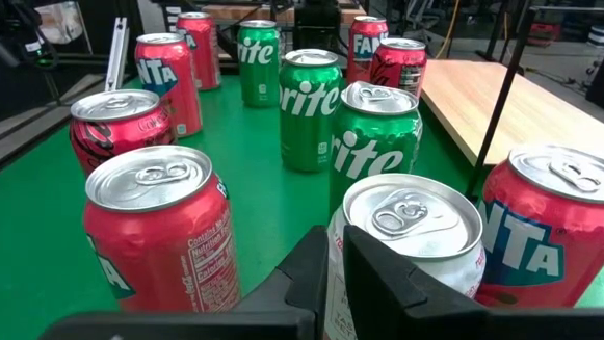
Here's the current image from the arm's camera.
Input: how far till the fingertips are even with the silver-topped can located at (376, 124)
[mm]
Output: The axial distance from the jaws to the silver-topped can located at (376, 124) is 138 mm.
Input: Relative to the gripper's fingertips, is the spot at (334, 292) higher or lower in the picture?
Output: In the picture, the spot at (334, 292) appears lower than the gripper's fingertips.
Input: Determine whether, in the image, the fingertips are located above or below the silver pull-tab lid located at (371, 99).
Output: In the image, the fingertips are below the silver pull-tab lid located at (371, 99).
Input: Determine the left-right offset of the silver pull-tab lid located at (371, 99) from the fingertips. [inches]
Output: The side-to-side move that centers the gripper on the silver pull-tab lid located at (371, 99) is 1.3 in right.
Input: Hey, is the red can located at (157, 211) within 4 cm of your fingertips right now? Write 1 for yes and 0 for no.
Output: 0
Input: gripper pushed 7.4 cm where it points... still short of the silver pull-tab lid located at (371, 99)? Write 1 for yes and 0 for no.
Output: 1
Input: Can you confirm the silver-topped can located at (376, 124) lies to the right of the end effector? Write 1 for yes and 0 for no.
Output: 1
